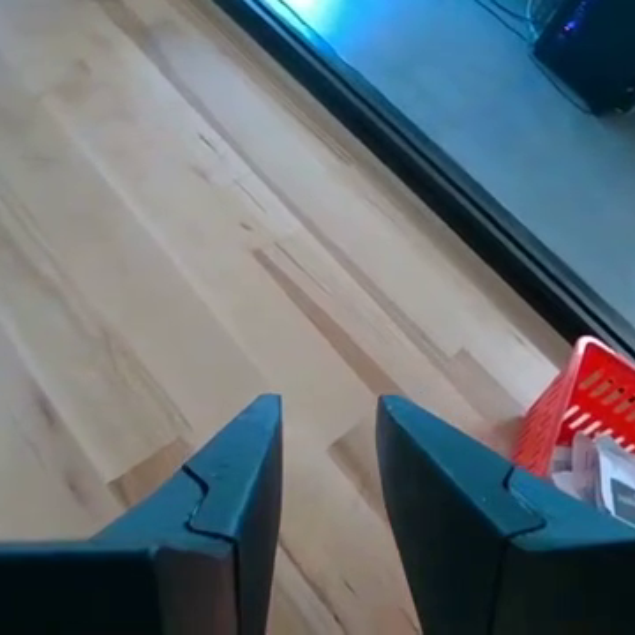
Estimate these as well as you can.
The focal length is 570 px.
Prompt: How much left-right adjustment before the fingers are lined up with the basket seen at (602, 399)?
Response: 15.6 cm right to line up with the basket seen at (602, 399).

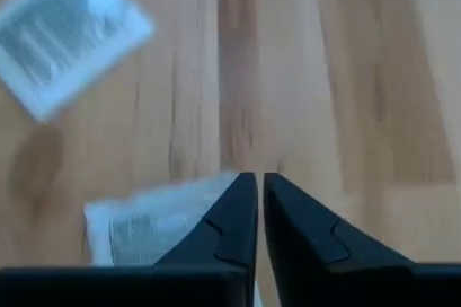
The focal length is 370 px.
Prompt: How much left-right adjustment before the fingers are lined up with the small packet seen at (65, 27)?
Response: 7.6 cm left to line up with the small packet seen at (65, 27).

